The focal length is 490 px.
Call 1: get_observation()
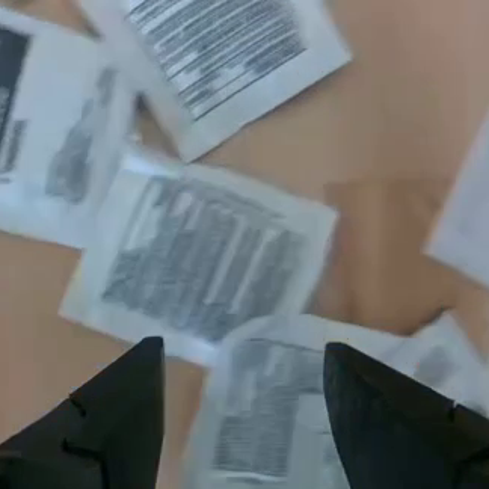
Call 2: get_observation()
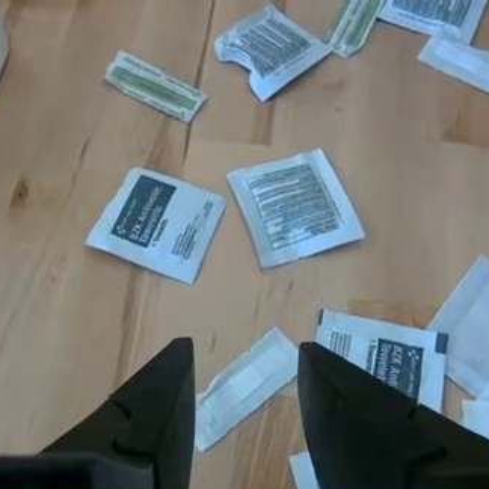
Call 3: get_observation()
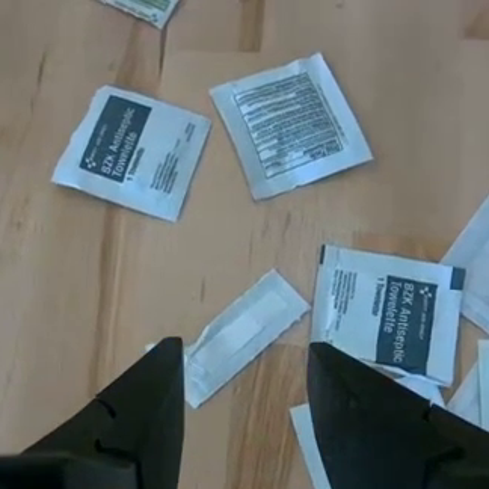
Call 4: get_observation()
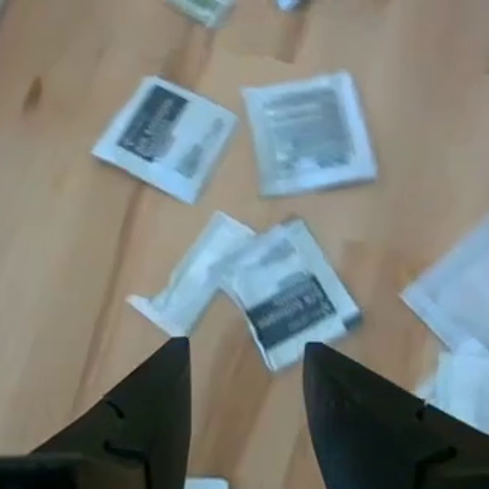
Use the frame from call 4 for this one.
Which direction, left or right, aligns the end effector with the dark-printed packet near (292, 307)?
Right.

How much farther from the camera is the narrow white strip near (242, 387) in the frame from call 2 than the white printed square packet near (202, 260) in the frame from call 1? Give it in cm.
8.9 centimetres.

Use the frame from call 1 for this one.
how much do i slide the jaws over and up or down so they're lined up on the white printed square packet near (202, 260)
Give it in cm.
1.1 centimetres left and 1.7 centimetres up.

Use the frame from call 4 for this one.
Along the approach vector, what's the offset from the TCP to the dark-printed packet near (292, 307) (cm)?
10.4 centimetres.

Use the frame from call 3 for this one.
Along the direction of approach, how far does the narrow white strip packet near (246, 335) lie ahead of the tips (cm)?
7.7 centimetres.

